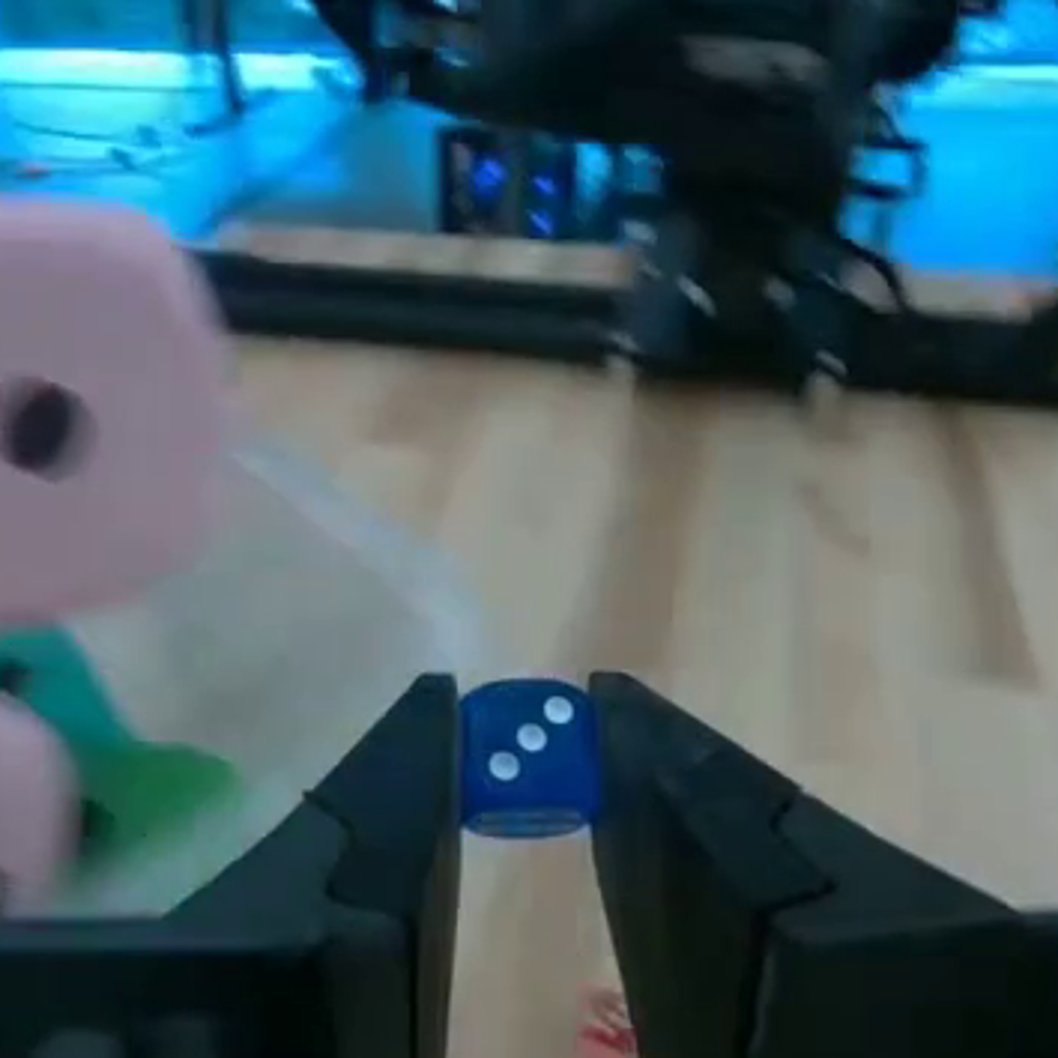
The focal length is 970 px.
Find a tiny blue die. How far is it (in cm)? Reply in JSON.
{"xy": [524, 757], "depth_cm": 10.3}
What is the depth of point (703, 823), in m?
0.070
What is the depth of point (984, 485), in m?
0.444
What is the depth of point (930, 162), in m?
3.278
